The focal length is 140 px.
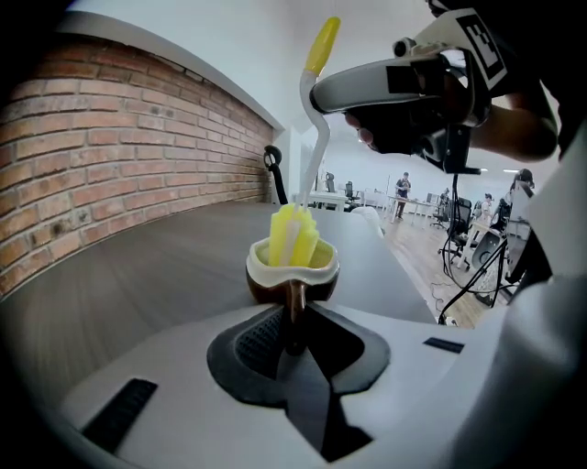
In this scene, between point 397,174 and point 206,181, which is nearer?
point 206,181

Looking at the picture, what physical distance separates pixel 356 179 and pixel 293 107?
474.6 centimetres

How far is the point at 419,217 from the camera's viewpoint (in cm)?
526.4

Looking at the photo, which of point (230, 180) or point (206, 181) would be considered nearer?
point (206, 181)

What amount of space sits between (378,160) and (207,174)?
601.2 centimetres

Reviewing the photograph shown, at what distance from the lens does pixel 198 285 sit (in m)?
0.165

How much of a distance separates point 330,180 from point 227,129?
2520 millimetres

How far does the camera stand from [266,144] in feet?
3.827

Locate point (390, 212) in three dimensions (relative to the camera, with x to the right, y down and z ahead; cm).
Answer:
(373.8, -81.7, 472.4)

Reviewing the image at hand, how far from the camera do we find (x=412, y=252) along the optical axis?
2.124 metres

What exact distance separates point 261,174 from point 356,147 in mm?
5109

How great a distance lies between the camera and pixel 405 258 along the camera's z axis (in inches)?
75.68

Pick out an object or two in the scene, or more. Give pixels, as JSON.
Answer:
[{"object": "yellow plastic brush", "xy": [294, 237]}]

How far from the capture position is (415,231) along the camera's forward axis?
10.838 feet

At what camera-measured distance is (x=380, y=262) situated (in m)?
0.246

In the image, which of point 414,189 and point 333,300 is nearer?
point 333,300

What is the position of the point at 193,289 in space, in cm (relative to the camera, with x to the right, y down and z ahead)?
(-13.6, 7.6, 15.5)

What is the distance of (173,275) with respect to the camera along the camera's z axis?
0.174 metres
